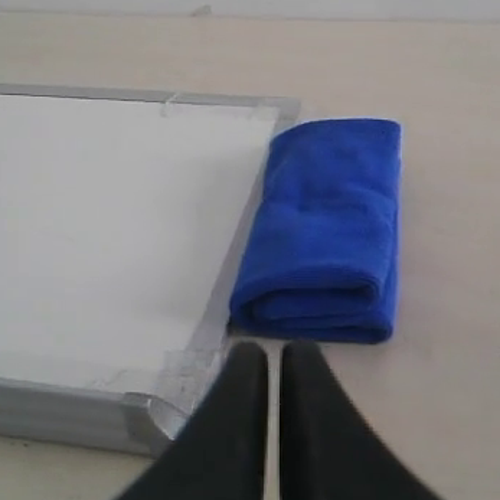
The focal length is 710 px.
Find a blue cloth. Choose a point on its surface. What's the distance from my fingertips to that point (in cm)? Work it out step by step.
Where the fingertips would meet: at (278, 390), depth ≈ 12.0 cm
Blue cloth: at (317, 270), depth ≈ 33.8 cm
Ahead = object depth − fingertip depth = 33.8 − 12.0 = 21.8 cm
Right of the fingertips ≈ 1.8 cm
Down from the fingertips ≈ 0.1 cm
Straight-line distance = √(ahead² + right² + down²) = √(21.8² + 1.8² + 0.1²) = 21.9 cm
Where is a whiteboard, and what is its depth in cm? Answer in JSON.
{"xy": [22, 241], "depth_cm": 42.8}
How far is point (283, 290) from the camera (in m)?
0.344
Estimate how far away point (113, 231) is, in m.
0.430
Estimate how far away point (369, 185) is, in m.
0.404
